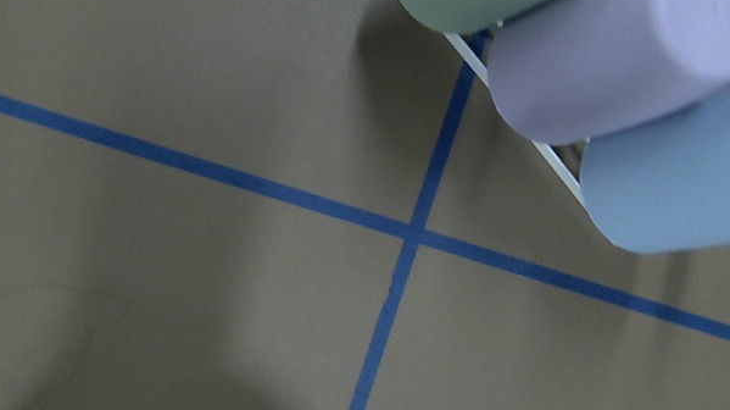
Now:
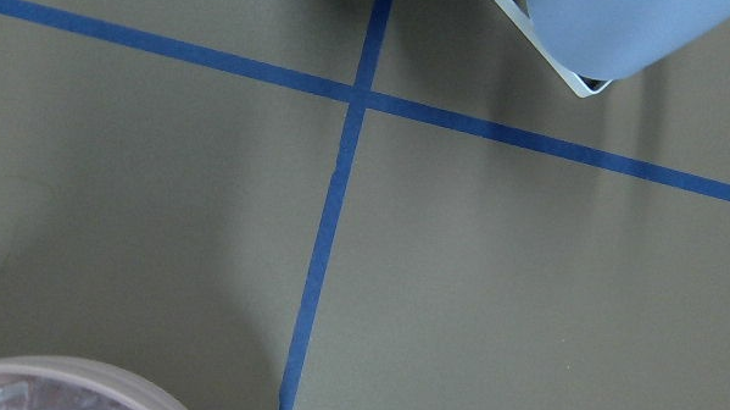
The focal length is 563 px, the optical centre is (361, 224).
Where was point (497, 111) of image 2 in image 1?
[538, 253]
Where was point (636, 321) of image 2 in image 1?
out of view
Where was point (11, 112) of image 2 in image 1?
[89, 231]
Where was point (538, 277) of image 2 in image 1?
[566, 407]
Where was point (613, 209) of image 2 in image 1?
[638, 347]
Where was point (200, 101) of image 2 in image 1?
[266, 230]
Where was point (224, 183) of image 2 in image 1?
[282, 306]
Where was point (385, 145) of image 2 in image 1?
[434, 279]
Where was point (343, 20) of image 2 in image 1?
[403, 162]
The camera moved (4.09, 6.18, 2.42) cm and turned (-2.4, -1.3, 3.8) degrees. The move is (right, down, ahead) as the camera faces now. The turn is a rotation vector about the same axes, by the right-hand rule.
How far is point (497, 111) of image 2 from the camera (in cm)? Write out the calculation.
In image 1: (538, 253)
Lens distortion: small
With the camera's turn undone = (538, 253) rotated by (2.4, 1.3, -3.8) degrees = (553, 217)
Parallax in y = 217 - 111 = 106 px
Pixels from centre = 217 - 224 = -7 px
Depth = (focal length * move down - pixels from centre * move ahead) / parallax = (563 * 6.18 - (-7) * 2.42) / 106 = (3479.34 - (-16.94)) / 106 = 3496.28 / 106 = 33.0 cm
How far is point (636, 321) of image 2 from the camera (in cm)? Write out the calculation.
In image 1: out of view, so can't triangulate
Depth ~ 34.8 cm
